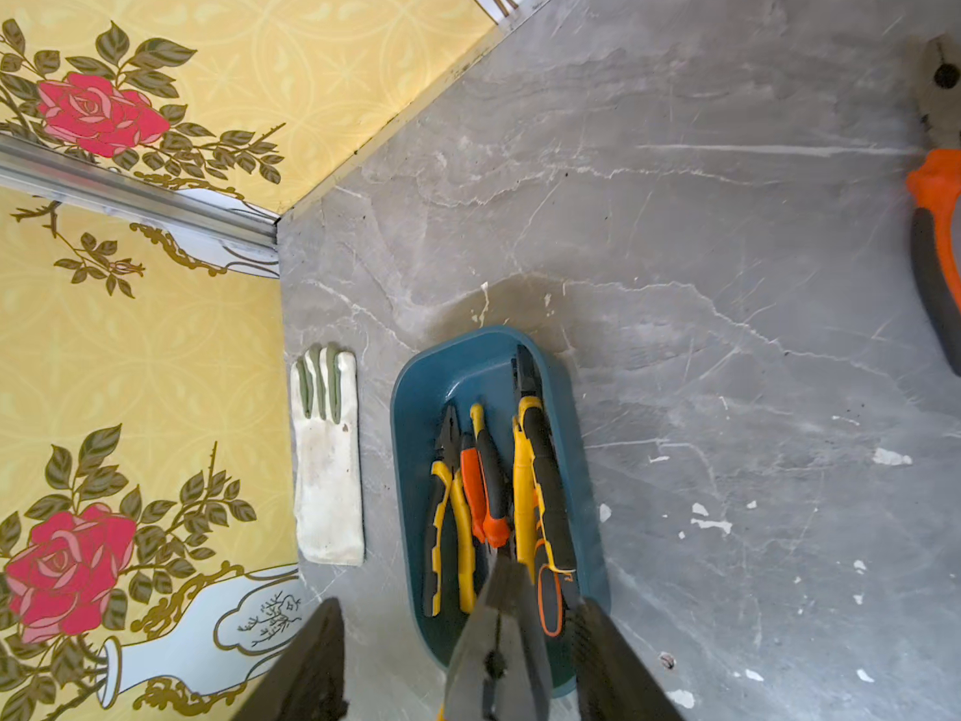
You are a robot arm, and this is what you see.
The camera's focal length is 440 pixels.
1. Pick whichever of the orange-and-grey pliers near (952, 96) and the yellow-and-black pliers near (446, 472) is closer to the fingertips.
yellow-and-black pliers
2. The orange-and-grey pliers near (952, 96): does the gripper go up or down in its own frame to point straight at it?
up
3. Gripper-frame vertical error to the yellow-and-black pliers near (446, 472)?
6.3 inches down
